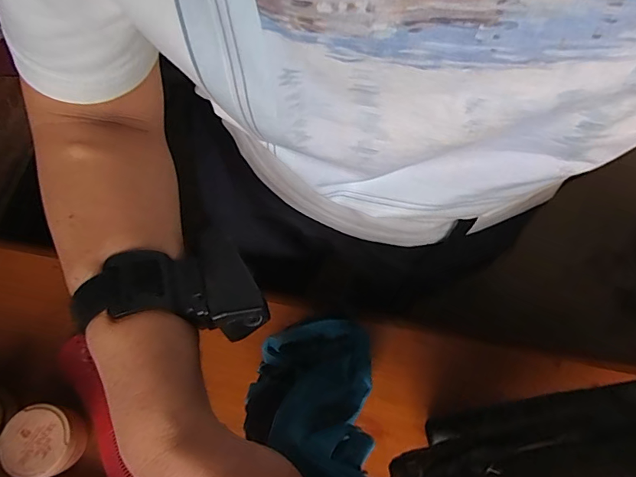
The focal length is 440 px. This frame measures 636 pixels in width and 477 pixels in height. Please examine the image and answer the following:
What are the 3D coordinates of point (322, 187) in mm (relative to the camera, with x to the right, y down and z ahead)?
(2, -36, 312)

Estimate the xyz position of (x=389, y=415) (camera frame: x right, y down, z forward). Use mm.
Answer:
(72, 182, 458)

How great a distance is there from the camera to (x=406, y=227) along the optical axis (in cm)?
36.4

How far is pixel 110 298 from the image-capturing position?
22.1 cm

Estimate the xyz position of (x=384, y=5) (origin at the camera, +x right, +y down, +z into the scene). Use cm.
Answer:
(2.6, -9.3, 17.9)

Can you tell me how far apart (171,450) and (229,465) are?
27 millimetres

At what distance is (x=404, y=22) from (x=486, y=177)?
13.3 centimetres

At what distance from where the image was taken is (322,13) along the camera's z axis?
0.602ft

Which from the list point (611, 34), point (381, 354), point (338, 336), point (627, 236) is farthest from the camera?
point (627, 236)

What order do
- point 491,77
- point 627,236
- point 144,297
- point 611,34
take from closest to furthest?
point 611,34 < point 491,77 < point 144,297 < point 627,236

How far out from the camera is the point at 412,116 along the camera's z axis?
0.753 feet

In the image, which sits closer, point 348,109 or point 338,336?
point 348,109

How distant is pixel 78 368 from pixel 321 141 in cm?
37.7

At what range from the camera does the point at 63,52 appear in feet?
0.714

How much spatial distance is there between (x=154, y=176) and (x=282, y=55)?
12.5 centimetres

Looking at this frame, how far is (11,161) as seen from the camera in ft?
2.625

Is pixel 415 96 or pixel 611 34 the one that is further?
pixel 415 96

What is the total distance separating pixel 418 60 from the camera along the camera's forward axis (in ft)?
0.647

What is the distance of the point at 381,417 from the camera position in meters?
0.456

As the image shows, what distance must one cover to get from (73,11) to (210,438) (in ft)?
0.693

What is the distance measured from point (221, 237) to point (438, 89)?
149 mm

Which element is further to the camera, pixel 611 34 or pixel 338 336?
pixel 338 336

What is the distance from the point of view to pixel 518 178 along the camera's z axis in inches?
11.12
